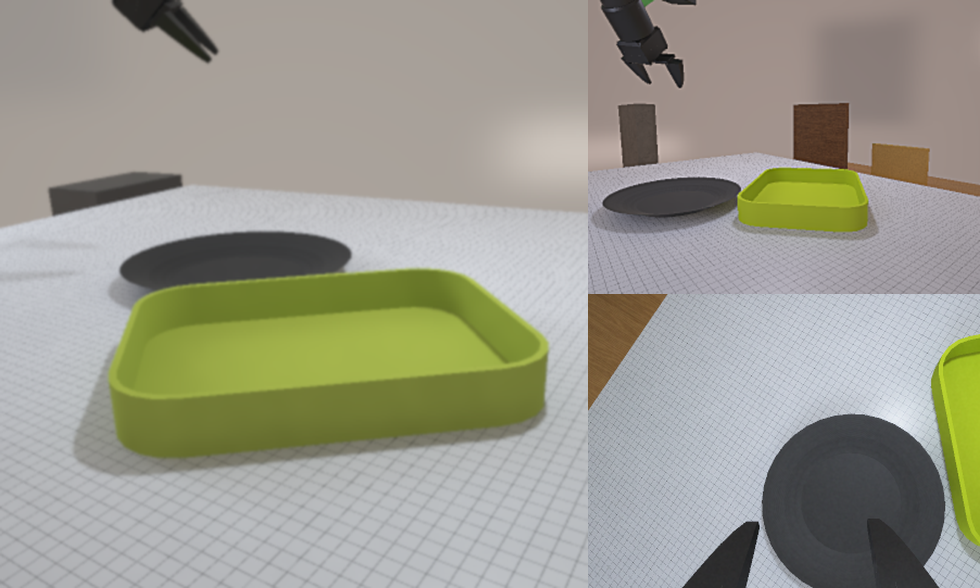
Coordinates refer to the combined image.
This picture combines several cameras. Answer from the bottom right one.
Looking at this photo, is point x=852, y=307 farther from the camera than the plate located at x=844, y=493? Reply YES or NO.
YES

Next, the distance between point x=972, y=306 and the plate located at x=844, y=493. In inches, please. Round it.
13 inches

Which is the more distant of point x=649, y=294 and point x=693, y=352?
Point x=649, y=294

please estimate depth for point x=598, y=398
In inches, please. Round it.
21 inches

Give an estimate of the distance between point x=844, y=548 and point x=852, y=307. In inches, please. Round it.
15 inches

I want to know how far point x=823, y=442 is from the camera. In inches, please. Round it.
14 inches

Quick sanity check: point x=972, y=306 more than 9.4 inches out from the camera? Reply YES or NO.
YES

Please tell me the depth of point x=844, y=548 as seen from the camera. In inches, please. Round it.
13 inches

